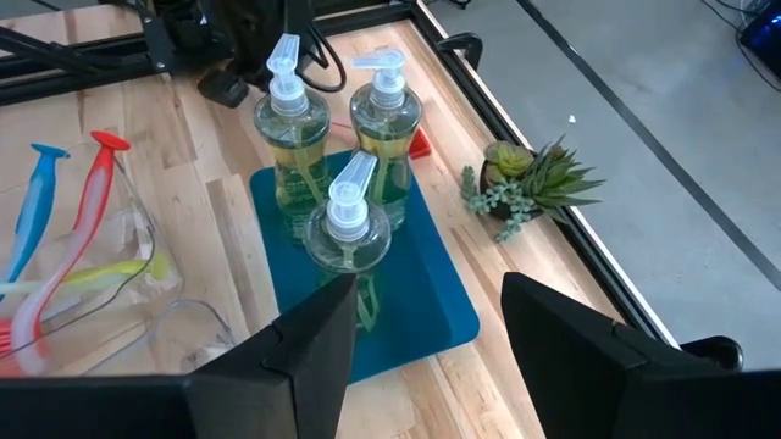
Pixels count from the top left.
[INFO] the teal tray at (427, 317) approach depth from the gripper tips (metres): 0.287
